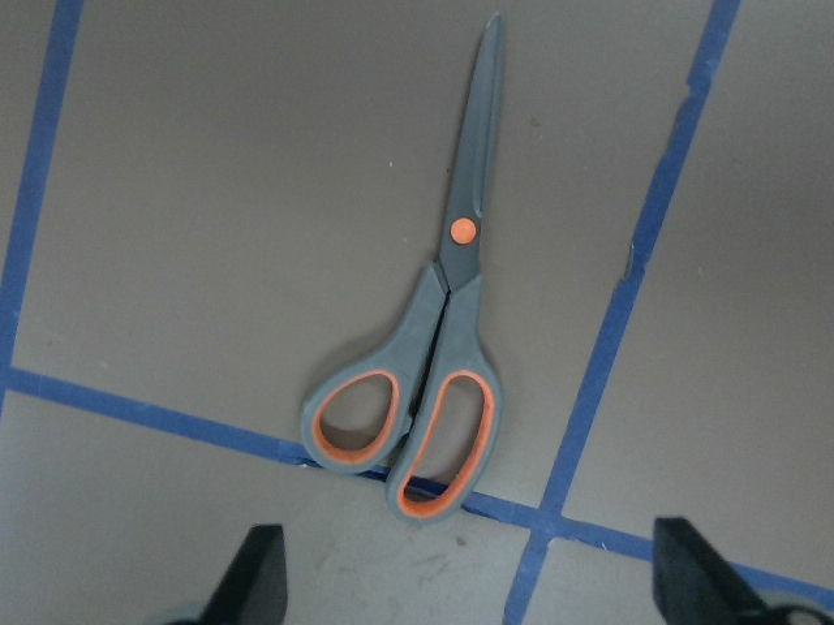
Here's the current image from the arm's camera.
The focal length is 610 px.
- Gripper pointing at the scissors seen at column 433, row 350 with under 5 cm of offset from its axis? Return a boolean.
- True
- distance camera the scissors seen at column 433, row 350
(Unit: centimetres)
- Around 25.1 cm.
